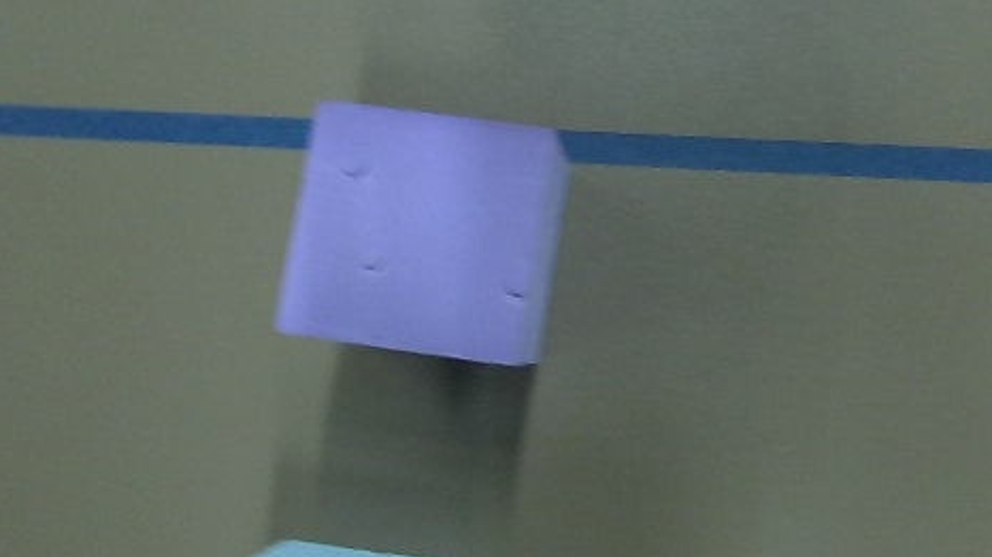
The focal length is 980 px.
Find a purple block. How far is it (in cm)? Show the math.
Pixel: (426, 224)
Edge pixels: (408, 349), (441, 115)
Size in the image = √((441 − 408)² + (349 − 115)²) = 236 px
Real size ≈ 5.9 cm
Distance = focal length × real size / size in the image = 980 × 5.9 / 236 = 24.5 cm
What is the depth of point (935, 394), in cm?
29.3
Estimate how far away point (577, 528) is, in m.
0.30
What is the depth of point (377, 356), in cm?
30.5
